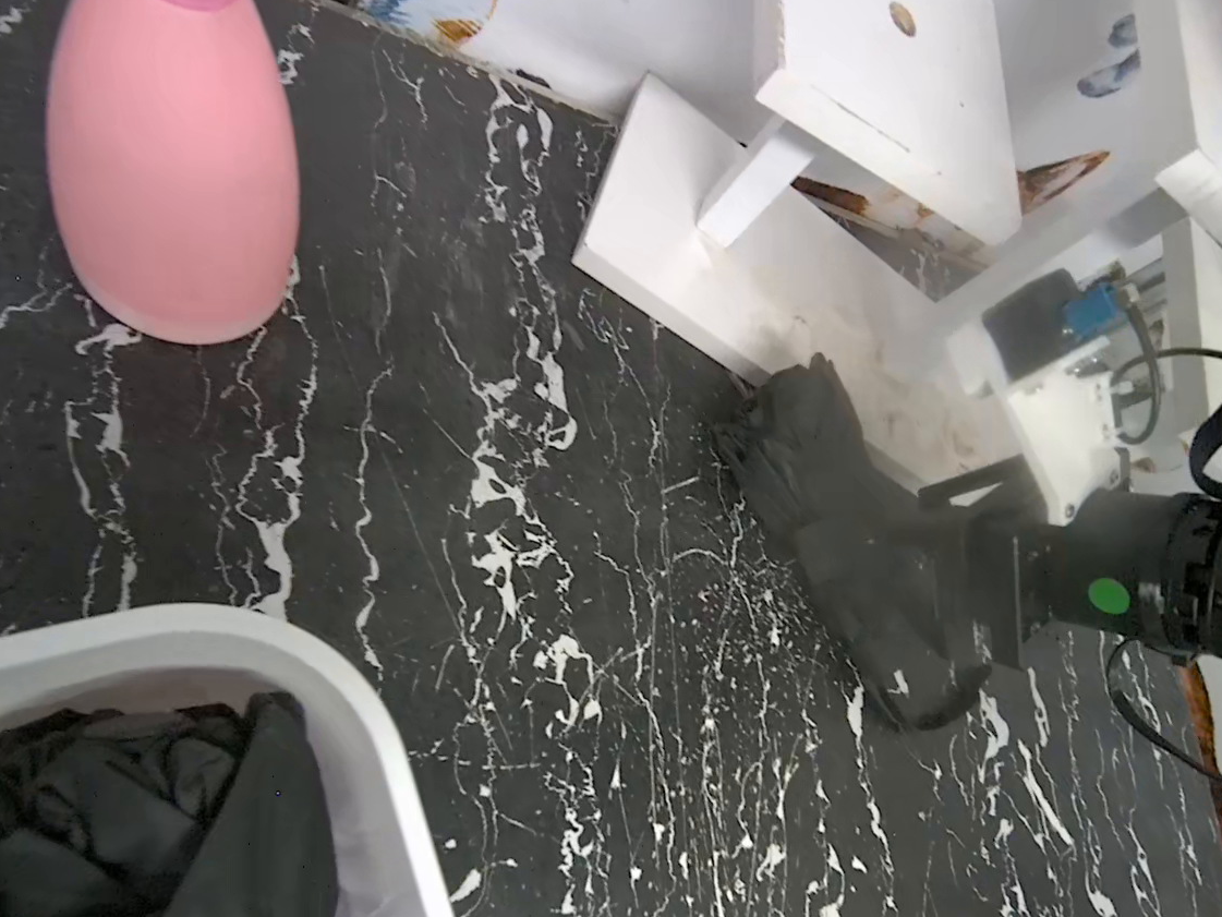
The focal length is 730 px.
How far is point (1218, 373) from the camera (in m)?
0.395
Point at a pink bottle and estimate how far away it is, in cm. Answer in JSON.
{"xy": [173, 165], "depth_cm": 22.9}
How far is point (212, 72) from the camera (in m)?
0.213
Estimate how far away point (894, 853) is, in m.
0.415
